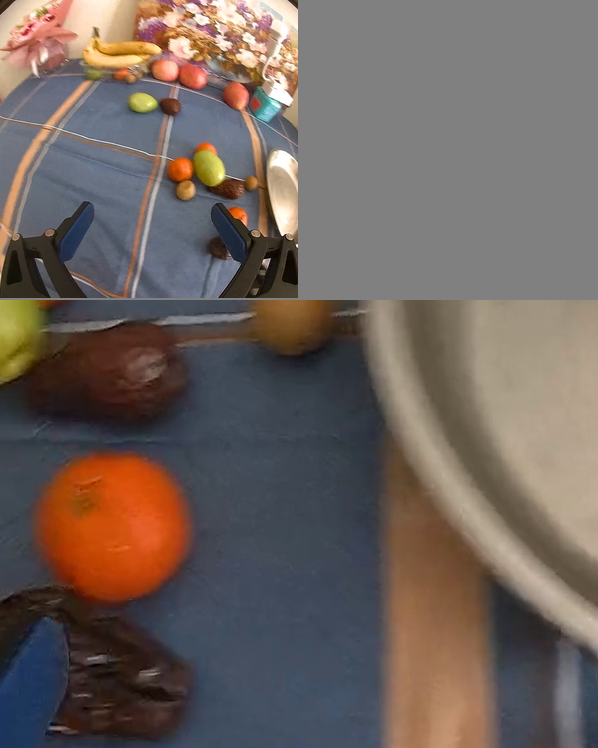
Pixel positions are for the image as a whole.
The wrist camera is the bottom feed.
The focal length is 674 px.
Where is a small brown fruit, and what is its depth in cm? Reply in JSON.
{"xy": [296, 313], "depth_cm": 19.2}
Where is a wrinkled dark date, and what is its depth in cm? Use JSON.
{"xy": [115, 686], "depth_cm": 14.3}
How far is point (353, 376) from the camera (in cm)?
20.0
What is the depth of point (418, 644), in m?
0.161
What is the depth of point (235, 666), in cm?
16.3
